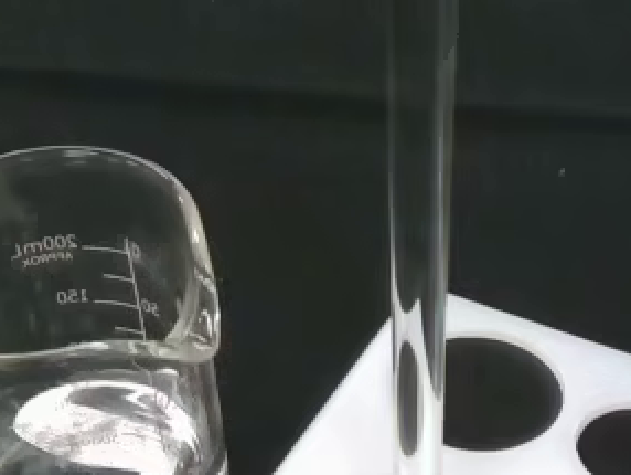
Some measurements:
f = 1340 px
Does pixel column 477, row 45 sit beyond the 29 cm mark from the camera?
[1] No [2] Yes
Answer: 2
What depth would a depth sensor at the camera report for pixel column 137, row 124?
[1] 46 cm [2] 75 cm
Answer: 1
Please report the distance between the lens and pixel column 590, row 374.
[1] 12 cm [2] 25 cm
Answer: 2
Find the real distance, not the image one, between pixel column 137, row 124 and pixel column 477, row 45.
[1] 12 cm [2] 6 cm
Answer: 1
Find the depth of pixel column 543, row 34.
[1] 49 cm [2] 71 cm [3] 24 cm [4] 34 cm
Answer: 1
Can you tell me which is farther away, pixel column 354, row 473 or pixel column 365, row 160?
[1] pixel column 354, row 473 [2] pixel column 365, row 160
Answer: 2
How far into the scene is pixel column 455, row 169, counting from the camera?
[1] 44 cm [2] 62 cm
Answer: 1
